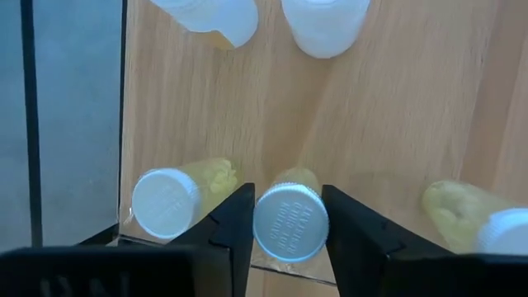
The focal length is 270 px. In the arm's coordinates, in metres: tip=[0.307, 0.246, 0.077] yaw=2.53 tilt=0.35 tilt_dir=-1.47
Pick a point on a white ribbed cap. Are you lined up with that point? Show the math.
White ribbed cap: at (503, 234)
Where the gripper would land: (291, 197)
Error right in the image ≈ 0.066 m
Error up in the image ≈ -0.003 m
Image right, in the arm's axes = (cos(yaw), sin(yaw)) = (cos(2.53), sin(2.53)) = (-0.819, 0.574)
Image up, in the arm's axes = (-sin(yaw), cos(yaw)) = (-0.574, -0.819)
Move = error right * image right + error up * image up = 0.066 * (-0.819, 0.574) + (-0.003) * (-0.574, -0.819) = (-0.052, 0.040) m
New position = tip + move = (0.307, 0.246) + (-0.052, 0.040) = (0.255, 0.286) m
Length of the move = sqrt((-0.052)^2 + 0.040^2) = 0.066 m
Lined up (within 0.02 m)? 0.066 >= 0.02, so no
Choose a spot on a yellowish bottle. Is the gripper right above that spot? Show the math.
Yellowish bottle: at (178, 193)
Where the gripper would land: (291, 197)
Error right in the image ≈ -0.039 m
Error up in the image ≈ 0.004 m
Image right, in the arm's axes = (cos(yaw), sin(yaw)) = (cos(2.53), sin(2.53)) = (-0.819, 0.574)
Image up, in the arm's axes = (-sin(yaw), cos(yaw)) = (-0.574, -0.819)
Move = error right * image right + error up * image up = -0.039 * (-0.819, 0.574) + 0.004 * (-0.574, -0.819) = (0.030, -0.026) m
New position = tip + move = (0.307, 0.246) + (0.030, -0.026) = (0.337, 0.220) m
Length of the move = sqrt(0.030^2 + (-0.026)^2) = 0.040 m
Lined up (within 0.02 m)? 0.040 >= 0.02, so no
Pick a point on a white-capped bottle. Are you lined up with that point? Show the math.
White-capped bottle: at (325, 21)
Where the gripper would land: (291, 197)
Error right in the image ≈ 0.013 m
Error up in the image ≈ 0.065 m
Image right, in the arm's axes = (cos(yaw), sin(yaw)) = (cos(2.53), sin(2.53)) = (-0.819, 0.574)
Image up, in the arm's axes = (-sin(yaw), cos(yaw)) = (-0.574, -0.819)
Move = error right * image right + error up * image up = 0.013 * (-0.819, 0.574) + 0.065 * (-0.574, -0.819) = (-0.048, -0.046) m
New position = tip + move = (0.307, 0.246) + (-0.048, -0.046) = (0.259, 0.200) m
Length of the move = sqrt((-0.048)^2 + (-0.046)^2) = 0.066 m
Lined up (within 0.02 m)? 0.066 >= 0.02, so no
